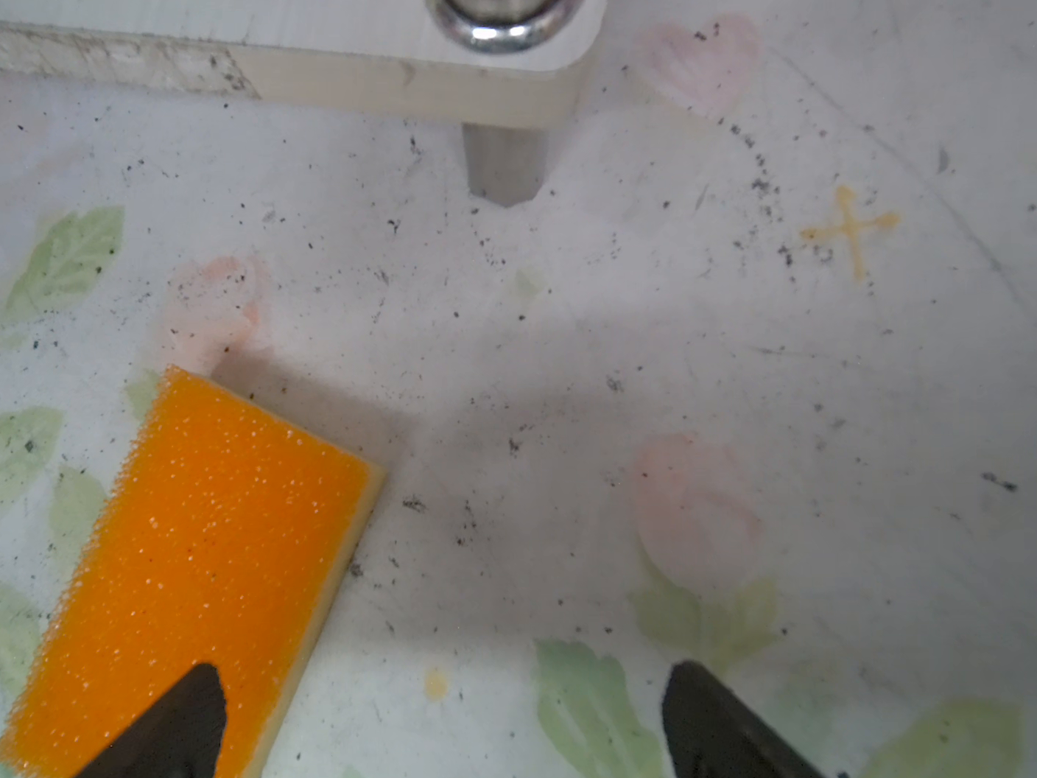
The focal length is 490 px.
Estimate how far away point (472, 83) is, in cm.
9.8
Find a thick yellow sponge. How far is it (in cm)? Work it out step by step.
Pixel: (219, 549)
Endpoints: (80, 562), (305, 662)
Span in pixels = √((305 − 80)² + (662 − 562)²) = 246 px
Actual span ≈ 7.2 cm
Depth = focal length × actual span / span in pixels = 490 × 7.2 / 246 = 14.3 cm
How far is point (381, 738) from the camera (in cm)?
14.7
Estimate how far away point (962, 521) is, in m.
0.133
